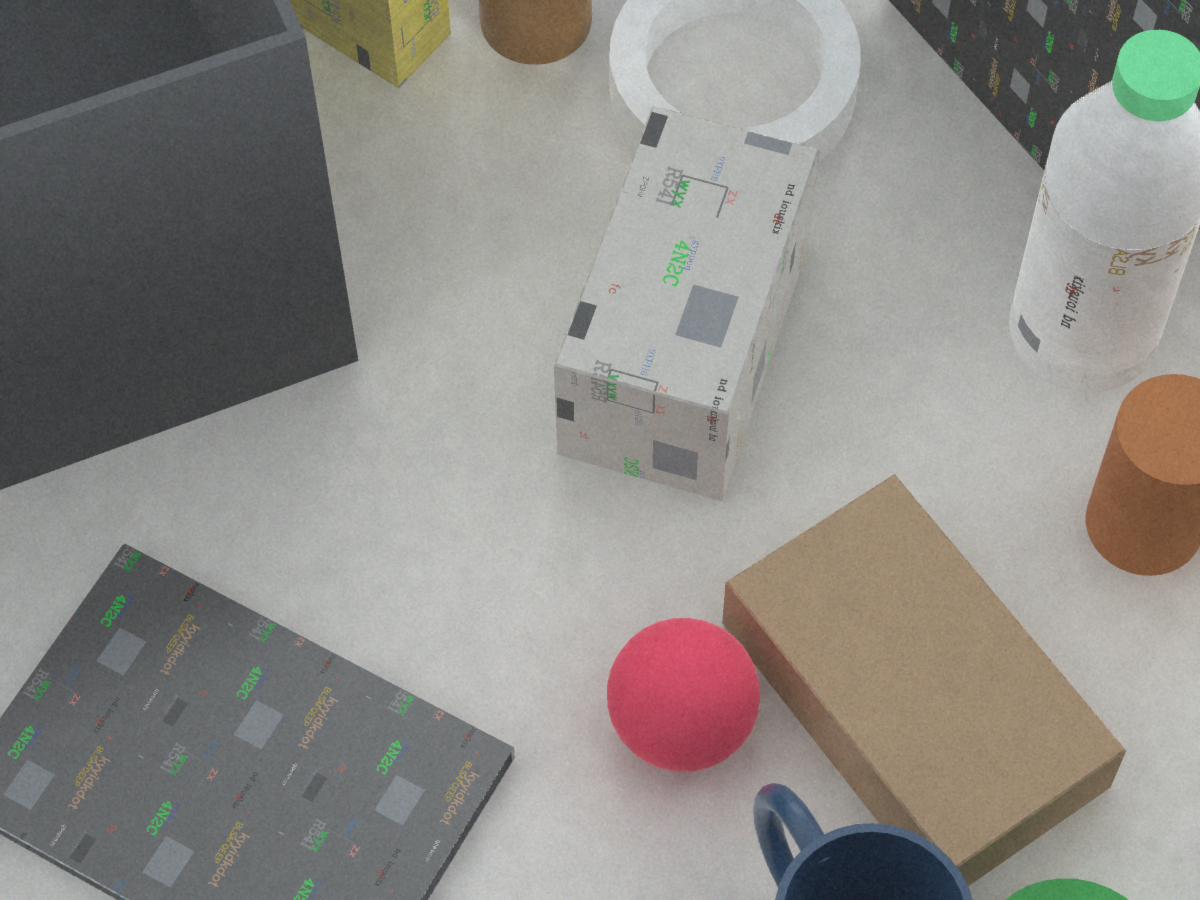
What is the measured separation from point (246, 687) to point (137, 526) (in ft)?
0.291

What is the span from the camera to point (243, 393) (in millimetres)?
1123

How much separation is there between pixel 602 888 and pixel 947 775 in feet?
0.438

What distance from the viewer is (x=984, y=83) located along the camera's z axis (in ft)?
3.881

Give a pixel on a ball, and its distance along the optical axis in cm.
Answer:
[683,694], 101.0 cm

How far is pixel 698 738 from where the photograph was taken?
3.327 ft

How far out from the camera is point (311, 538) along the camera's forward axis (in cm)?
110.1

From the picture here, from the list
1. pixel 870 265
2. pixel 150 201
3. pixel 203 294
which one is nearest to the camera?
pixel 150 201

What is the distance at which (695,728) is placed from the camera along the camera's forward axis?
1012 millimetres

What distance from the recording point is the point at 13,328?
1.020m

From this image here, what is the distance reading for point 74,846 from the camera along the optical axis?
103.0 centimetres

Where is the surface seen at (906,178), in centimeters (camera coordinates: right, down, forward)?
(12.8, -11.4, 117.8)

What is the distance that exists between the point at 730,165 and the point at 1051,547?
0.195 m

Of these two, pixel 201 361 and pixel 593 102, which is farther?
pixel 593 102

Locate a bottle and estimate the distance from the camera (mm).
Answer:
[1113,221], 1020 mm

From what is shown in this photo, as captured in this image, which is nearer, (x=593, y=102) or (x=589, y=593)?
(x=589, y=593)

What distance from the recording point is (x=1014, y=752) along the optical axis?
3.334 ft

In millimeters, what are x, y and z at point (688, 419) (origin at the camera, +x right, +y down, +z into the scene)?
(33, -11, 1057)

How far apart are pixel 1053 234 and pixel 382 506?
0.281 metres
